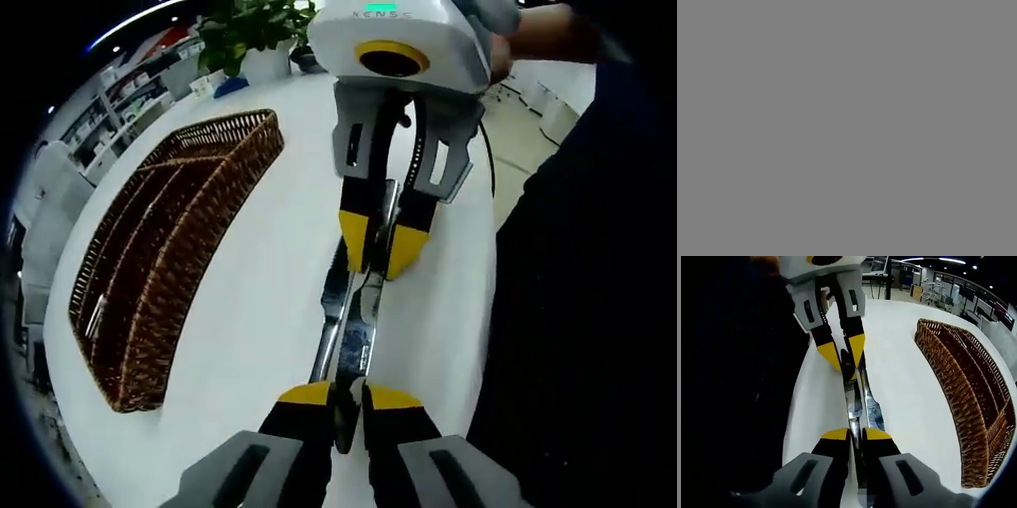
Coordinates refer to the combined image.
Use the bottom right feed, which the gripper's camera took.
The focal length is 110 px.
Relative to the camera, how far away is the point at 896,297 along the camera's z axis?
10.084ft

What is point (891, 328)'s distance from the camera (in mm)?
261

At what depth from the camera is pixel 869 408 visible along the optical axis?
13.9cm

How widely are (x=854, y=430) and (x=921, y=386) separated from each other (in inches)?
4.80

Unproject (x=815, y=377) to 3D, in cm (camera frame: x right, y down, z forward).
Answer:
(-6.6, -0.2, 17.7)

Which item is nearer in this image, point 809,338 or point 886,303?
point 809,338

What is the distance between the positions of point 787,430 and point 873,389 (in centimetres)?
13.9

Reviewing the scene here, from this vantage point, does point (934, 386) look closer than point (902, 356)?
Yes

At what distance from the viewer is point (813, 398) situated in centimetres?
15.3

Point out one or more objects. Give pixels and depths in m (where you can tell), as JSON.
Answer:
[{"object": "knife", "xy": [852, 400], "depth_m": 0.146}, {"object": "brown wicker cutlery basket", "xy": [975, 392]}]

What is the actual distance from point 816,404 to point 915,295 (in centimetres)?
510.3

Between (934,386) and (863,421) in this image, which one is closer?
(863,421)

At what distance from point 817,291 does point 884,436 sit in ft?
0.540

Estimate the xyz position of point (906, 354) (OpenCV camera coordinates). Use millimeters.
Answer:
(100, -47, 199)

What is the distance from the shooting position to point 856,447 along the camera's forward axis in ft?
0.335

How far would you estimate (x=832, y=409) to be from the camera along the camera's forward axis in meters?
0.142

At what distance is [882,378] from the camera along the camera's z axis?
0.168 metres

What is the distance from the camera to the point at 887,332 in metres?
0.249
